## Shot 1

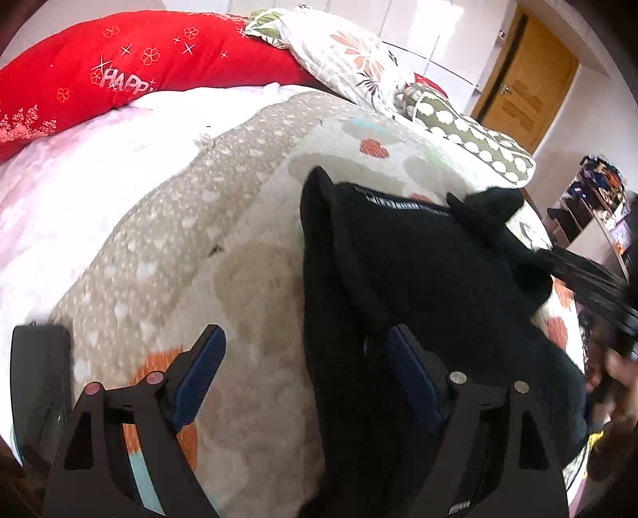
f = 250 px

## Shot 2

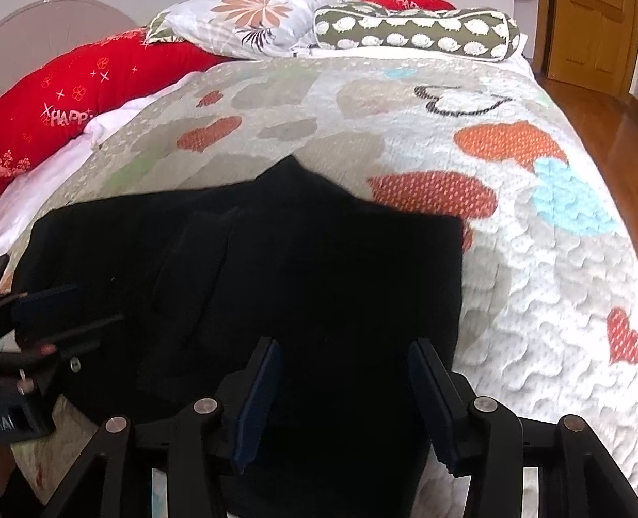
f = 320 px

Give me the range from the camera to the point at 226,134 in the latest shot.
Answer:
About 353 mm from the camera.
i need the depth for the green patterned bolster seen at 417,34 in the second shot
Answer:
Close to 463 mm.
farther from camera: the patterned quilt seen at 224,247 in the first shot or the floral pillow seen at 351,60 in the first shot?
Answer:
The floral pillow is farther.
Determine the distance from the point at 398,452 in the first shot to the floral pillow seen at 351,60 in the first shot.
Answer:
613 mm or so.
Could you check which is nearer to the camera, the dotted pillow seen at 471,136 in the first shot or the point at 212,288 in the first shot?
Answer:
Closer: the point at 212,288 in the first shot
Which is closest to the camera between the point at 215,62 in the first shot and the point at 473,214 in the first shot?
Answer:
Closer: the point at 473,214 in the first shot
